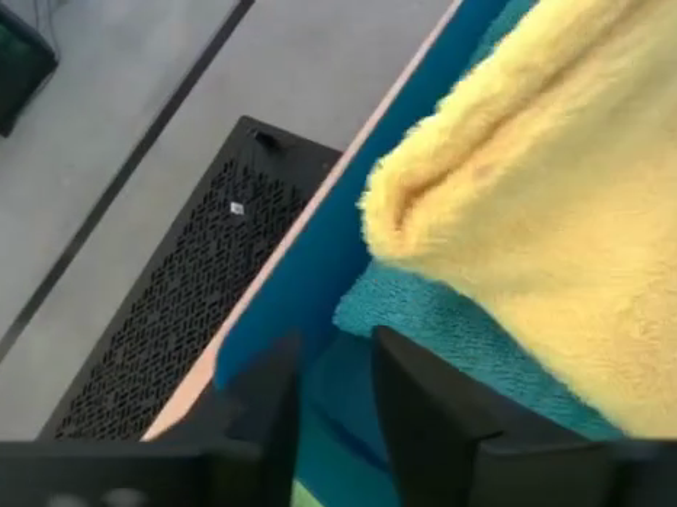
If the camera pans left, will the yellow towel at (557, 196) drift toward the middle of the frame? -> no
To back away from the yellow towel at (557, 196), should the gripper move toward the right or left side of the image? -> left
